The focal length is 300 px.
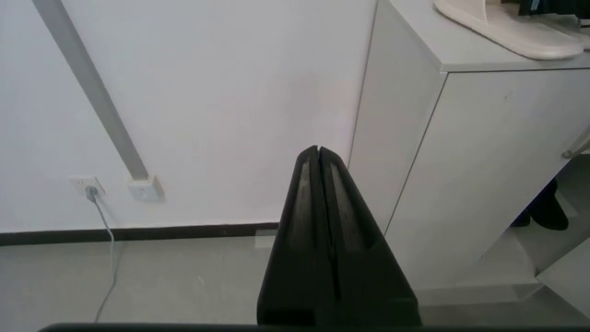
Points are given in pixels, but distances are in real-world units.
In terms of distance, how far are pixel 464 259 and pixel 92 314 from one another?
3.112 ft

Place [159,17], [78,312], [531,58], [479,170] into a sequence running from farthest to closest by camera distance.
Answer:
1. [78,312]
2. [159,17]
3. [479,170]
4. [531,58]

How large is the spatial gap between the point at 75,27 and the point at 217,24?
240mm

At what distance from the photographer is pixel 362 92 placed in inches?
23.80

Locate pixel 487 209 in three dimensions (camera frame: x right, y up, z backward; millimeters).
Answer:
(315, -66, -487)

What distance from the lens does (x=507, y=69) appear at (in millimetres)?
295

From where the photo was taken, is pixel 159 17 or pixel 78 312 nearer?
pixel 159 17

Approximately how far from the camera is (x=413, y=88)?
36.9cm

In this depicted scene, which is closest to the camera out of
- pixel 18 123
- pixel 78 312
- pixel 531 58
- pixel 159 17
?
pixel 531 58

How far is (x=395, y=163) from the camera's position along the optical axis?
444 millimetres

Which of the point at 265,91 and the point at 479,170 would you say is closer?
the point at 479,170

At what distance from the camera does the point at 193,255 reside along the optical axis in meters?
0.931

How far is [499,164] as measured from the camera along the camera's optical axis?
0.402 metres

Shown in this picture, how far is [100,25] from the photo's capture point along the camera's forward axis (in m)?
0.509

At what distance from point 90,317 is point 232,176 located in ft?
1.759

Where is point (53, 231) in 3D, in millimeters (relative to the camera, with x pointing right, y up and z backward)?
(-739, -193, -926)

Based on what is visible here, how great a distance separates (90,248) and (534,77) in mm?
1148

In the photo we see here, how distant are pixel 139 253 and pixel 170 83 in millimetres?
603

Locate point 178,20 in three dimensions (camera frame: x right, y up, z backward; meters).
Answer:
(-0.194, 0.250, -0.509)

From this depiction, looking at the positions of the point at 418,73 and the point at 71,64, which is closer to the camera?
the point at 418,73

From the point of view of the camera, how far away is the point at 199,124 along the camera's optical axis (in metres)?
0.660

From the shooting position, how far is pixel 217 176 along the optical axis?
779 mm

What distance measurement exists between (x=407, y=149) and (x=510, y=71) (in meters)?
0.138
